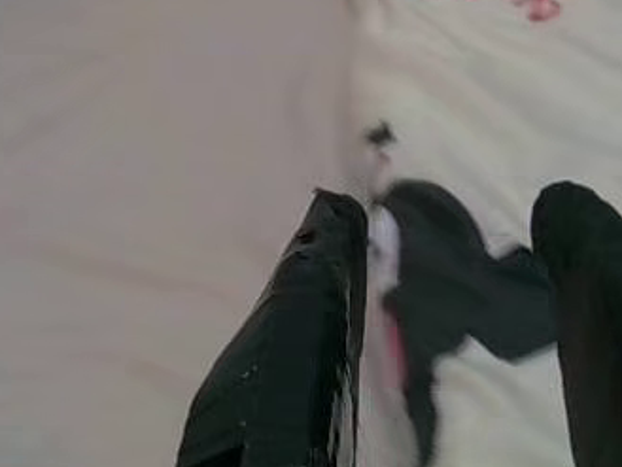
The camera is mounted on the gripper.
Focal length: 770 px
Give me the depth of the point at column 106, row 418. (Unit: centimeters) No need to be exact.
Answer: About 44 cm
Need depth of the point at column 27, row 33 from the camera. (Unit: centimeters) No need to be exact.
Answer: About 79 cm
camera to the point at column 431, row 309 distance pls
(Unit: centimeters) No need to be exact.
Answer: About 38 cm
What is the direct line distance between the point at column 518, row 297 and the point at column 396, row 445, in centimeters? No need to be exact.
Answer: About 9 cm
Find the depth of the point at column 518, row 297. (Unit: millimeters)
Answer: About 368 mm
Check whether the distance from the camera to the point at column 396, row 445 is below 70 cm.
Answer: Yes
